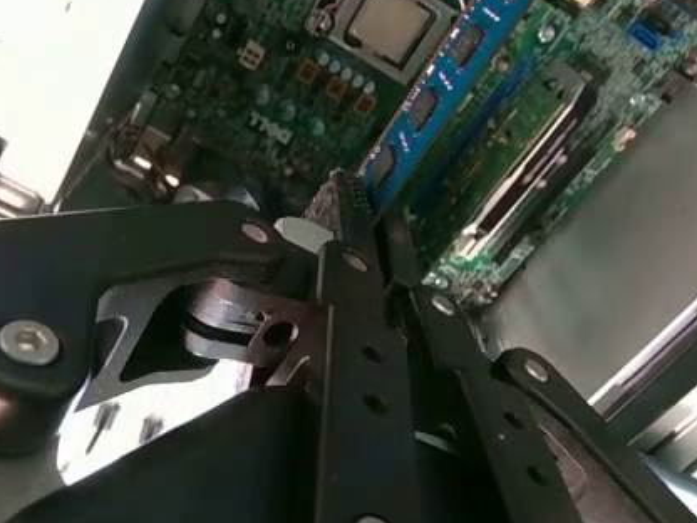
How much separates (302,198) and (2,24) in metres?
0.210

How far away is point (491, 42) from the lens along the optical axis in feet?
0.510

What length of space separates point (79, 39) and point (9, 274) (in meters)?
0.161

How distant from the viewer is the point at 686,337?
271 mm

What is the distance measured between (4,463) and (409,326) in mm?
73

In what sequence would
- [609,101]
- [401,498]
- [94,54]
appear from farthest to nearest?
[609,101] → [94,54] → [401,498]

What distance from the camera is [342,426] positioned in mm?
80

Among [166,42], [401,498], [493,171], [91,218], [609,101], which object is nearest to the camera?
[401,498]

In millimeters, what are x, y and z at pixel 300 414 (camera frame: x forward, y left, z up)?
(89, 6, -21)

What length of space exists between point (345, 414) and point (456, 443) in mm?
24

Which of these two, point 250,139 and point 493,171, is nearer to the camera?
point 493,171

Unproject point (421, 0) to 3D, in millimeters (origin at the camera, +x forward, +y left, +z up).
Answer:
(343, -37, 134)

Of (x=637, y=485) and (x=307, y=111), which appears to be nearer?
(x=637, y=485)

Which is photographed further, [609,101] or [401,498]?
[609,101]

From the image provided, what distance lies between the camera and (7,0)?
0.682 feet

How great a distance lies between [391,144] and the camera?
0.556ft

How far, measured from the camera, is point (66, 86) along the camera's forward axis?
22.3cm

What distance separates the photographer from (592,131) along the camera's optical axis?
38.3 cm

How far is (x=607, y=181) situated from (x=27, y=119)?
0.312 m

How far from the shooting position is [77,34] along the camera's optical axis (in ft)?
0.703

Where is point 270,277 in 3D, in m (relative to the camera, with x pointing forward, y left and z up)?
(0.119, 0.014, -0.003)

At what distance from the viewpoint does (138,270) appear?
3.66 inches

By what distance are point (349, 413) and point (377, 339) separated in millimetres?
21
